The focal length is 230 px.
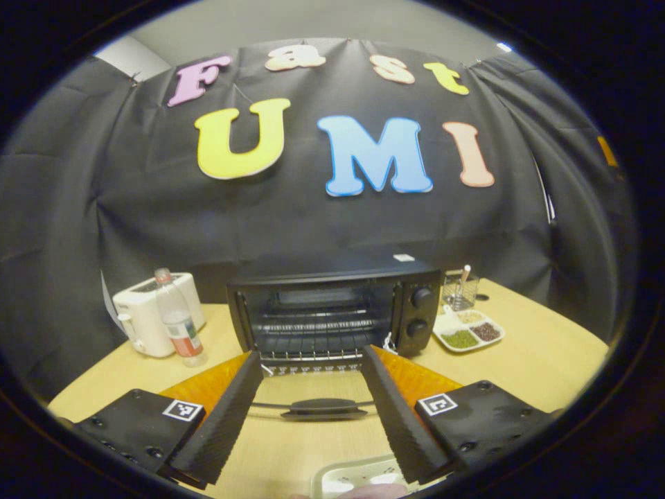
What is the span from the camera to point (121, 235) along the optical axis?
22.12 inches

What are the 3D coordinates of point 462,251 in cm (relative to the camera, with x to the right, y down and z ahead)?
(49.2, 0.8, 73.4)

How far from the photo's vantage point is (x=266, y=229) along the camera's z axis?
0.67 meters

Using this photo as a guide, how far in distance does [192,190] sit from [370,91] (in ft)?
2.61

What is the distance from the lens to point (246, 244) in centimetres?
67.1

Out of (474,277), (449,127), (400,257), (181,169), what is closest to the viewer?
(400,257)

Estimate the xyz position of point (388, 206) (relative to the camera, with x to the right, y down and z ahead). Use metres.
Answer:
(0.185, -0.160, 0.699)

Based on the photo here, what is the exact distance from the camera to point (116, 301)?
0.30m

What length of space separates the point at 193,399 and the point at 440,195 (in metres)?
0.84

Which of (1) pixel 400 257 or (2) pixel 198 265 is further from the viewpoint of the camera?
(2) pixel 198 265

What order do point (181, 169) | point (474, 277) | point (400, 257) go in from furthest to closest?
point (181, 169), point (474, 277), point (400, 257)

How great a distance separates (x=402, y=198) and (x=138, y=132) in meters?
1.14

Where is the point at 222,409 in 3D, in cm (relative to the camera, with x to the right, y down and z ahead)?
(-4.4, 8.0, 6.3)

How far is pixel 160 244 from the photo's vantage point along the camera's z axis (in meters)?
0.61

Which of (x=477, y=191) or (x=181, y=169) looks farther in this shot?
(x=477, y=191)

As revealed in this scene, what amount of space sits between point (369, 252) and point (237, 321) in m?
0.34

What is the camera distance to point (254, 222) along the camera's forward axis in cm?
66.4

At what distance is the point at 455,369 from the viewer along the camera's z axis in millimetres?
323

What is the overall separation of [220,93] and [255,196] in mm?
579

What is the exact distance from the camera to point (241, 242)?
668mm

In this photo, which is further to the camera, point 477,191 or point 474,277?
point 477,191

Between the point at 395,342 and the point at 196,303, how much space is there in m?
0.52

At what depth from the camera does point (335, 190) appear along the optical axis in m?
0.68
